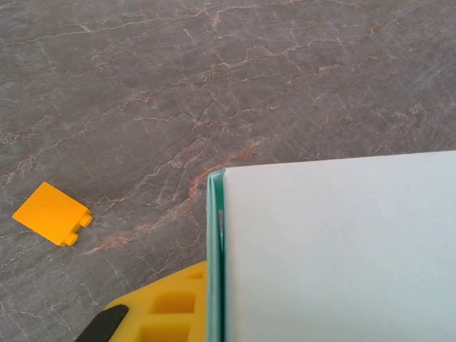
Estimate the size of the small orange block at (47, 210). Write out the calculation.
Actual size ≈ 4.1 cm
Opposite edges: (27, 198), (77, 229)
Apparent size = √((77 - 27)² + (229 - 198)²) = 59 px
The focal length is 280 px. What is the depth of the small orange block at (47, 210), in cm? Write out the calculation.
Distance from the camera = focal length · actual size / apparent size = 280 · 4.1 / 59 = 19.5 cm
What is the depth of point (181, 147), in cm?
26.0
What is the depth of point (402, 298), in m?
0.043
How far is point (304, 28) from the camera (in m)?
0.355
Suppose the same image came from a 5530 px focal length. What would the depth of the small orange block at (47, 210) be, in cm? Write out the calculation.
Distance from the camera = focal length · actual size / apparent size = 5530 · 4.1 / 59 = 384.3 cm
